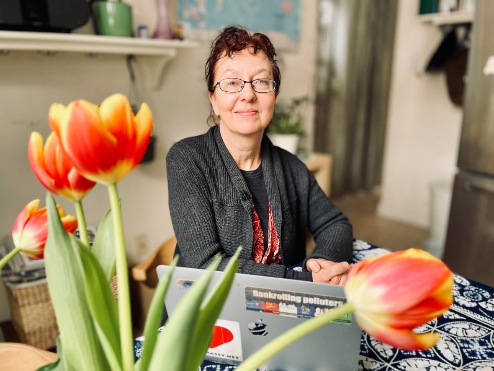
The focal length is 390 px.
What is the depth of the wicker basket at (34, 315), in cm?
162.5
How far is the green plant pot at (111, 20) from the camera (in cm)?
168.1
